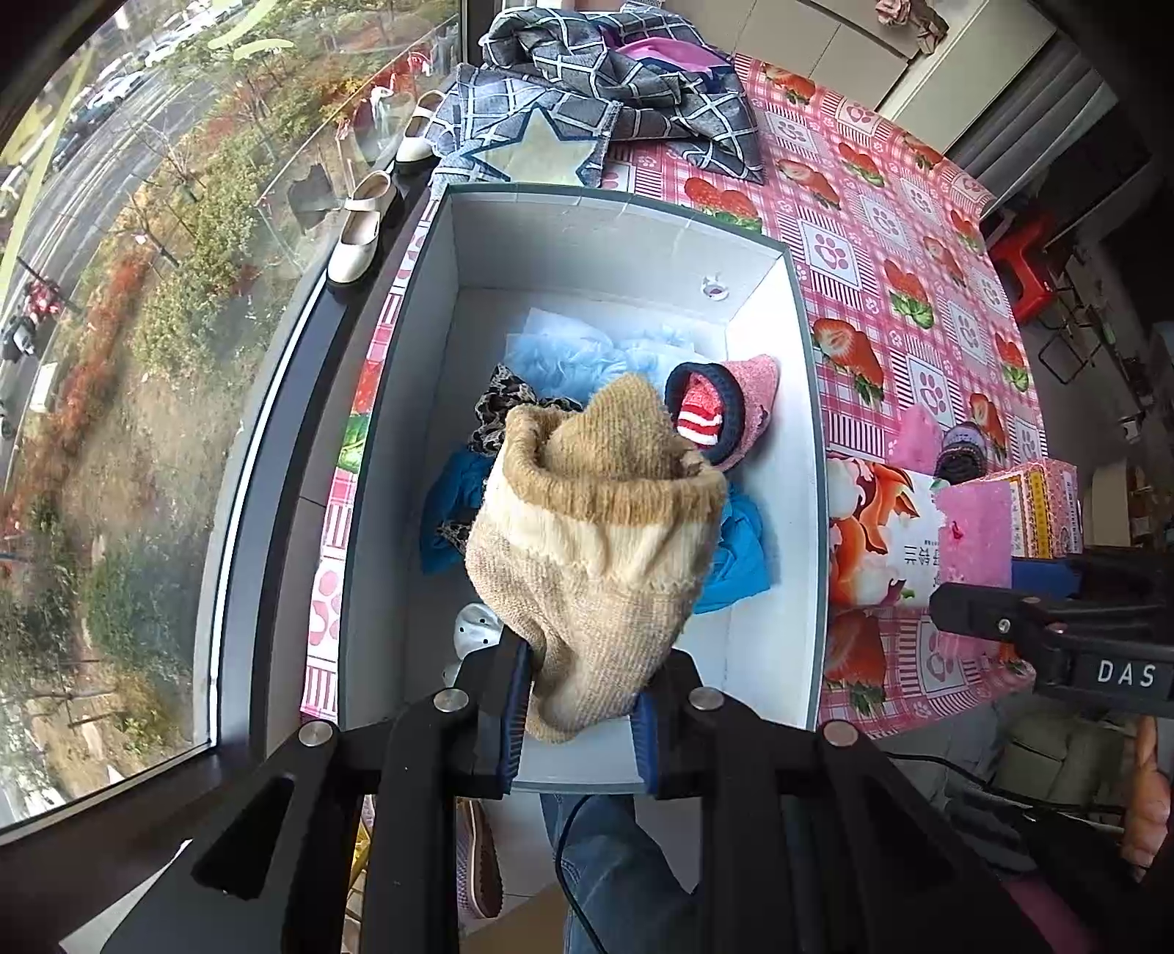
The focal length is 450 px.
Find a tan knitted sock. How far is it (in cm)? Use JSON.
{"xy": [595, 544], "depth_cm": 7.6}
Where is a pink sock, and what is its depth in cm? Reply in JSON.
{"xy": [742, 404], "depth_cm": 21.2}
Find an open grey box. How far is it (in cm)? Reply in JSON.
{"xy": [797, 309], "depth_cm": 21.2}
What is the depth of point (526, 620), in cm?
9.1
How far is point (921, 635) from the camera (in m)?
0.290
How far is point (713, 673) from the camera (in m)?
0.257
